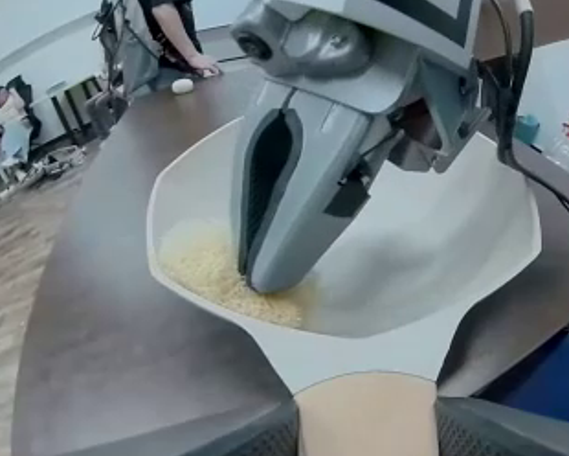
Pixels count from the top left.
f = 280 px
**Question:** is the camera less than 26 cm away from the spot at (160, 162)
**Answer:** no

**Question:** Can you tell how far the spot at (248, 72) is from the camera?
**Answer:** ~100.2 cm

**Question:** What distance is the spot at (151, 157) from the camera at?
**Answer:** ~54.9 cm

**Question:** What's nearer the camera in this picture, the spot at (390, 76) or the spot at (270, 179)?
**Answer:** the spot at (390, 76)

